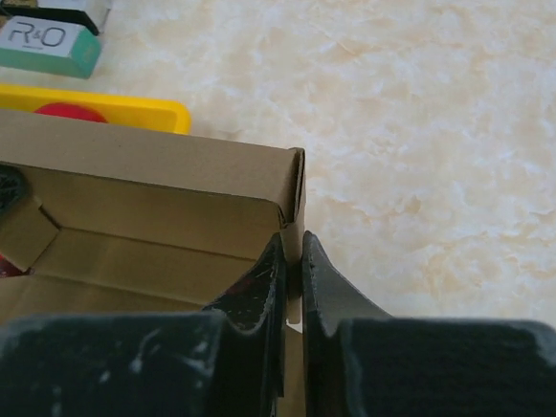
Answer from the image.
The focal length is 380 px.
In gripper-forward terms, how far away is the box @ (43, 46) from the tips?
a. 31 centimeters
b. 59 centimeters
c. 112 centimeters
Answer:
a
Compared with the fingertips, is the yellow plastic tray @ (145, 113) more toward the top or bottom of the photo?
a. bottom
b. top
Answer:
b
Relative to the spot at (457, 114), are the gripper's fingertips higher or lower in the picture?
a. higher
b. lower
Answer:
b
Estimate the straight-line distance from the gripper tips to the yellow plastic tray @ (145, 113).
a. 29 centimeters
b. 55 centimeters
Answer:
a
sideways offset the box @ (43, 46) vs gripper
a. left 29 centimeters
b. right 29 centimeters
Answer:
a
